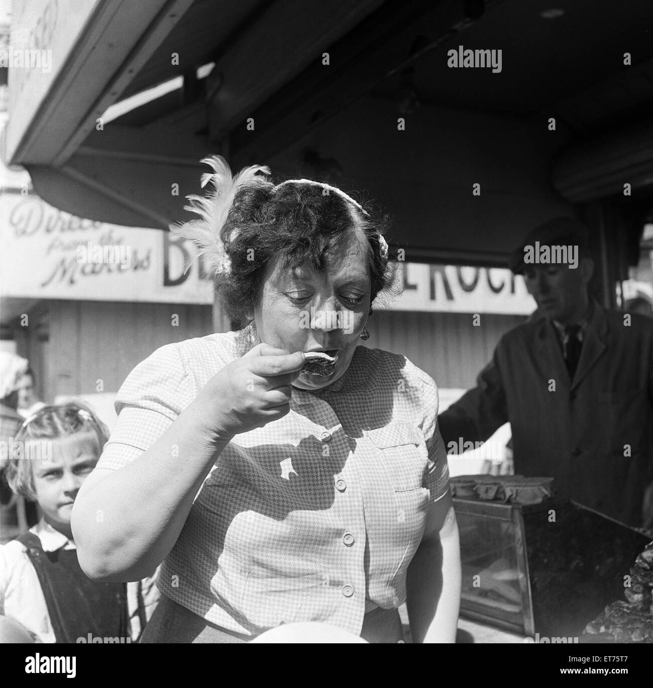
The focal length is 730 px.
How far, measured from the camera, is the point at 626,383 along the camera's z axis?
2580 mm

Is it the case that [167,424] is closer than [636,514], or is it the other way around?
[167,424]

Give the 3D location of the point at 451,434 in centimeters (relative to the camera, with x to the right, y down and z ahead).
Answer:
(49, 35, 284)

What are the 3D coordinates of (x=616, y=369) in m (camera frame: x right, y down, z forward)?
(1.04, 0.09, 2.60)

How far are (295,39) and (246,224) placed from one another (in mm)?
1175

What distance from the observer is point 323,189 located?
1261mm

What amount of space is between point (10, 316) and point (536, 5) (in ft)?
6.43

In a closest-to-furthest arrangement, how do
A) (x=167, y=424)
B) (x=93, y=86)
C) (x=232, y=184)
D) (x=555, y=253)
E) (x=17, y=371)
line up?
(x=167, y=424) < (x=232, y=184) < (x=93, y=86) < (x=17, y=371) < (x=555, y=253)

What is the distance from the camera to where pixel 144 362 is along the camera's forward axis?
1203 millimetres

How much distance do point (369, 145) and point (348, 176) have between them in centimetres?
16

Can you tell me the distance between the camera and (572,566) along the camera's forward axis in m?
2.30

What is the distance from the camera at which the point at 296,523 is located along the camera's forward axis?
1.14m

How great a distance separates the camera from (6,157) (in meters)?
2.42

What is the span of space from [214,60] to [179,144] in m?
0.32

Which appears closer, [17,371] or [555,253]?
[17,371]

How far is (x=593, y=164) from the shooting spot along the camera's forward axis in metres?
2.68

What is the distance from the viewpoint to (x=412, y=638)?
53.9 inches

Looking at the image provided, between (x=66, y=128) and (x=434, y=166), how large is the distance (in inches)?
52.2

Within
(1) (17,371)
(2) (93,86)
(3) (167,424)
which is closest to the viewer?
(3) (167,424)

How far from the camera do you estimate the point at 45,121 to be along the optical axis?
2221 mm

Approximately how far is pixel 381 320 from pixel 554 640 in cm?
125

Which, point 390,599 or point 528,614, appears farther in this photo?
point 528,614

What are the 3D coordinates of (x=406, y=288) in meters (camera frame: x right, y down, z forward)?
(0.31, -0.22, 2.82)
